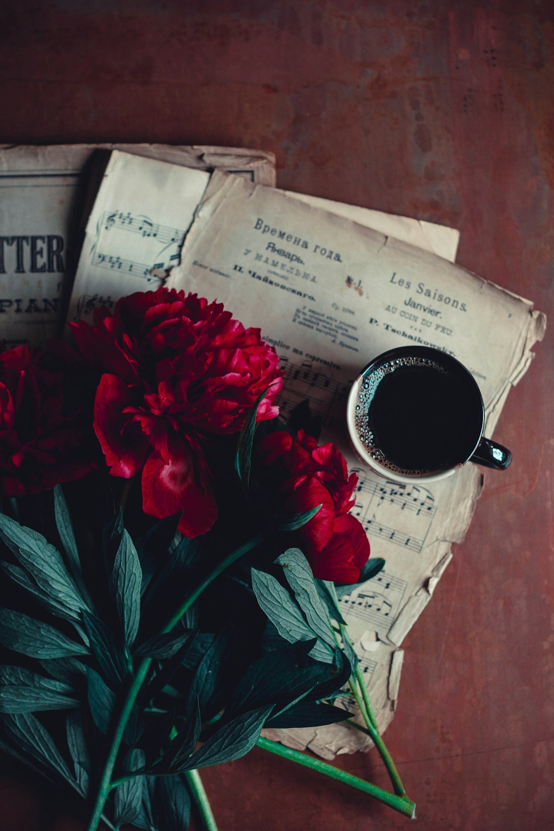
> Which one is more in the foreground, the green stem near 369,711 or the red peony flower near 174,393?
red peony flower
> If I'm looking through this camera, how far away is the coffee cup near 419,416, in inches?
21.4
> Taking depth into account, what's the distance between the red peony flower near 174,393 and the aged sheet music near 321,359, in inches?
7.0
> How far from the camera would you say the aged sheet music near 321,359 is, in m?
0.567
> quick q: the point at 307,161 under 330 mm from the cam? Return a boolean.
false
